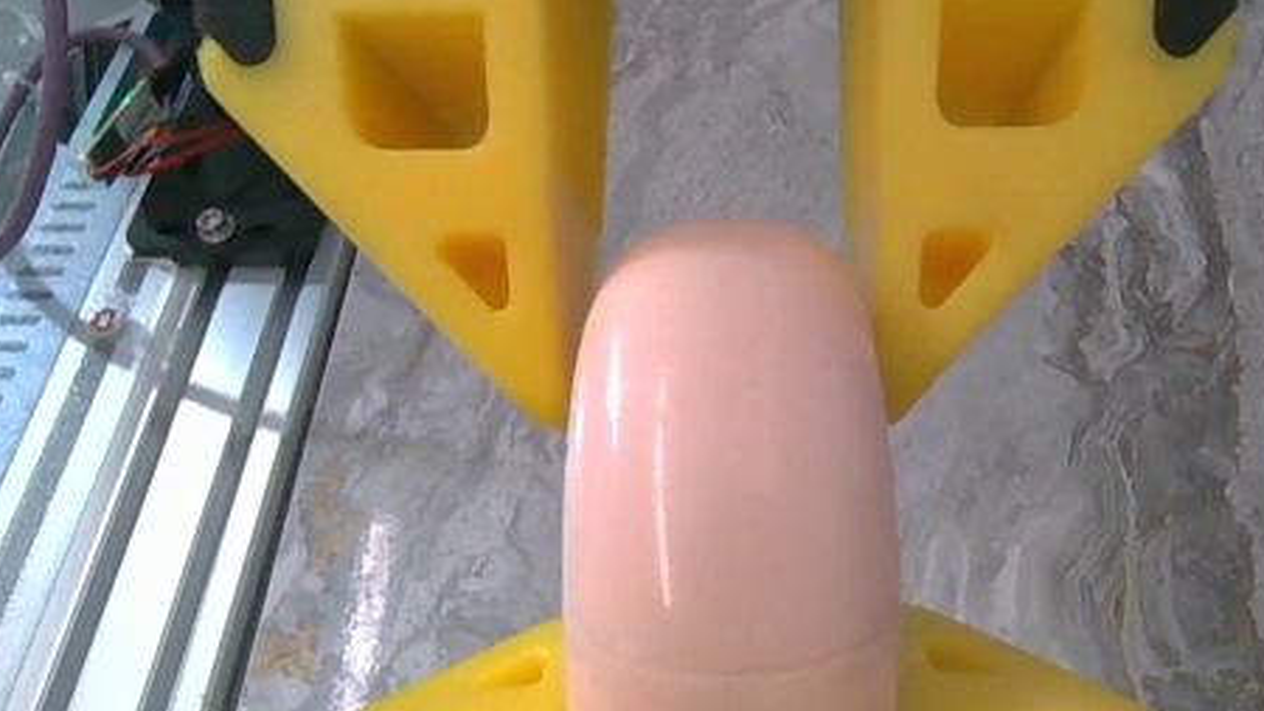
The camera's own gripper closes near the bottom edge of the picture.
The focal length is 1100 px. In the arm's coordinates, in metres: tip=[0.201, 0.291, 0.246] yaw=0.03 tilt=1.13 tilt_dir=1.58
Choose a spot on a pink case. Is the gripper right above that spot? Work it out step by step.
Pink case: at (726, 560)
Spot straight below the gripper: (736, 680)
Offset right in the image ≈ -0.002 m
Offset up in the image ≈ -0.007 m (measured in the arm's xy plane; from this camera angle, the point appears above the landing spot)
Image right, in the arm's axes = (cos(yaw), sin(yaw)) = (cos(0.03), sin(0.03)) = (1.000, 0.030)
Image up, in the arm's axes = (-sin(yaw), cos(yaw)) = (-0.030, 1.000)
Move = offset right × image right + offset up × image up = -0.002 × (1.000, 0.030) + (-0.007) × (-0.030, 1.000) = (-0.002, -0.007) m
Goal = tip + move = (0.201, 0.291) + (-0.002, -0.007) = (0.199, 0.284) m
Distance to move = √((-0.002)² + (-0.007)²) = 0.007 m
Lined up (within 0.02 m)? 0.007 < 0.02, so yes
